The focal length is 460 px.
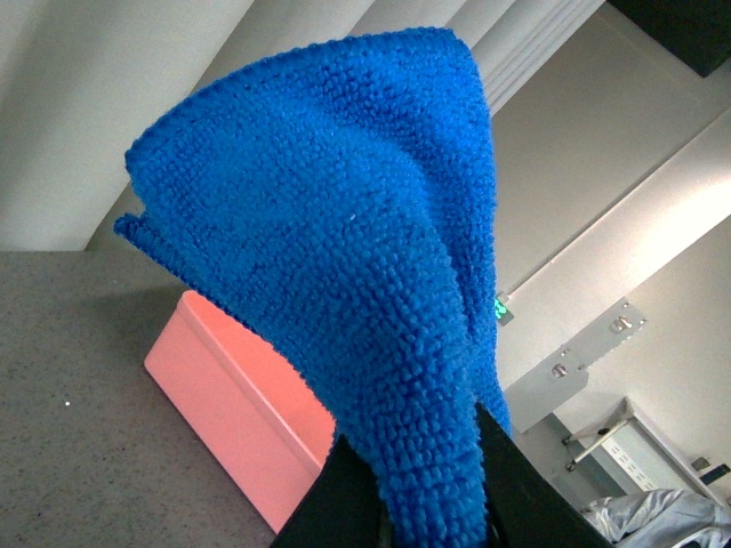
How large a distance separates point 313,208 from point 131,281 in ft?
1.869

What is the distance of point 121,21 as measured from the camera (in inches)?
14.72

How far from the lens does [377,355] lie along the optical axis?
0.232 feet

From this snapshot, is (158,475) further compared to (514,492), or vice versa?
(158,475)

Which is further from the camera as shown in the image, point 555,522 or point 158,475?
point 158,475

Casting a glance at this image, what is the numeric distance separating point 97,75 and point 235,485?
1.325 feet

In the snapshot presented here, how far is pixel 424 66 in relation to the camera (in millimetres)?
106

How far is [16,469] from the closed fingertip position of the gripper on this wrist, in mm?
372

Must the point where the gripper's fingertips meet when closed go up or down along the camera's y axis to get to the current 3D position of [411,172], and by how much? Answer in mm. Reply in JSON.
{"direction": "up", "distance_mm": 45}

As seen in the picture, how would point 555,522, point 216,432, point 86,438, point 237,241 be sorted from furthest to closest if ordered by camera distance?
point 216,432 > point 86,438 > point 237,241 > point 555,522

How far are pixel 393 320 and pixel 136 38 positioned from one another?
42.9cm

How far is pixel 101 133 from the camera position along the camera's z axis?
427mm

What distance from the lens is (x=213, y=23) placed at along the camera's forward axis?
408 millimetres

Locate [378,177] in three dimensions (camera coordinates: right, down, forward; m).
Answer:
(0.003, -0.020, 0.089)

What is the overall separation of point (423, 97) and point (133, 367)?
47.2 cm

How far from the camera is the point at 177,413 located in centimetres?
47.3

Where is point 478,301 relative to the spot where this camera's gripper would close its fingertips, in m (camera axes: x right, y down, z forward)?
(0.016, -0.017, 0.001)

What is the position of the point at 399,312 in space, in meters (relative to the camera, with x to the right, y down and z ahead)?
(0.005, 0.005, 0.071)

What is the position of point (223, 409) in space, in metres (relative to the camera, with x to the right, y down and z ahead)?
(-0.138, 0.126, 0.444)

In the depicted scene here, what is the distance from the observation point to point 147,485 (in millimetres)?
395

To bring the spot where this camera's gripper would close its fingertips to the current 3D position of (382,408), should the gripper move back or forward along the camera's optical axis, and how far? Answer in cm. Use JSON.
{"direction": "back", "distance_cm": 3.4}

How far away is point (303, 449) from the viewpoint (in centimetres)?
41.2

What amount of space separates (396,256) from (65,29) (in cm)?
42.5

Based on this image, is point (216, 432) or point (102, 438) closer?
point (102, 438)

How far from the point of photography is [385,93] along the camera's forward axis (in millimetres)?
100

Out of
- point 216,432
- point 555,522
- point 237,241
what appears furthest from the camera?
point 216,432

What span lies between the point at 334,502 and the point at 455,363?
0.085 ft
